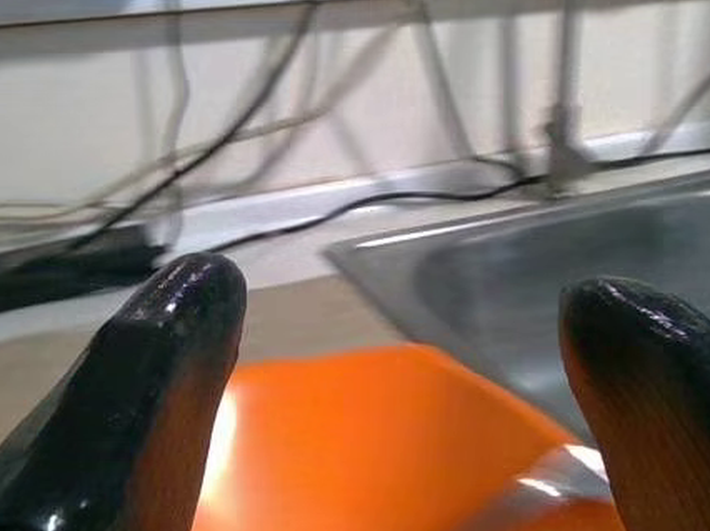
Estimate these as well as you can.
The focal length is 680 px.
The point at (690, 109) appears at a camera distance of 79.3cm.
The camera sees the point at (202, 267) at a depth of 9.5cm.
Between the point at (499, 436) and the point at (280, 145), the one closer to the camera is the point at (499, 436).
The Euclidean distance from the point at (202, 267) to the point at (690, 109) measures 83.6cm.
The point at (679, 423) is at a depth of 7.2cm.
